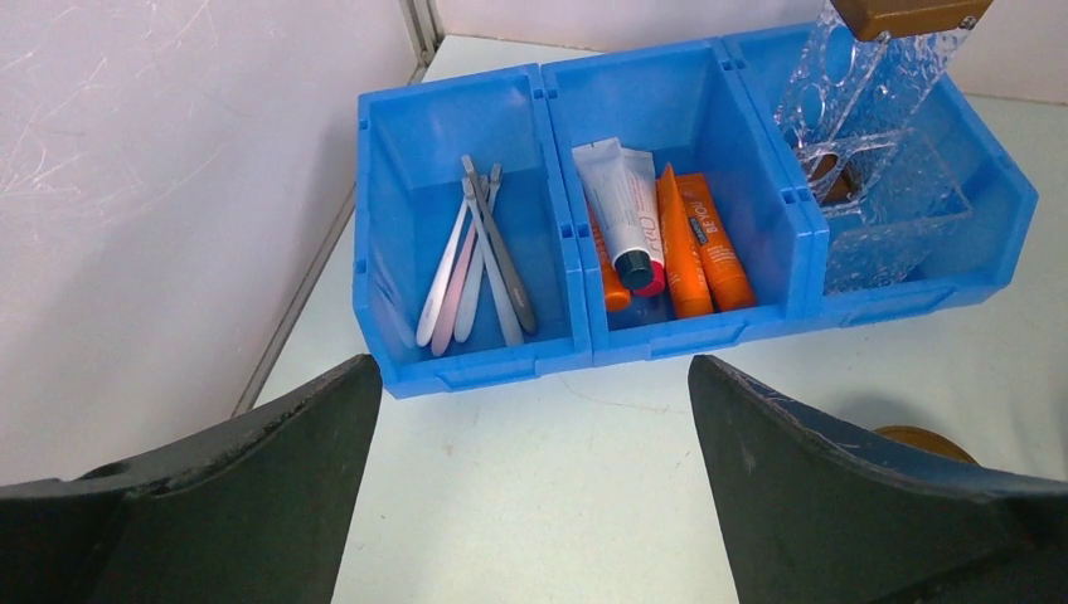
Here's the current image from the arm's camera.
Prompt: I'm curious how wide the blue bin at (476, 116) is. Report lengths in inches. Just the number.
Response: 5.9

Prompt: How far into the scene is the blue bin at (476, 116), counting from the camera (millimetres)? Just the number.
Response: 476

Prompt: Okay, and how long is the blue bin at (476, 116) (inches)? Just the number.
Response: 10.0

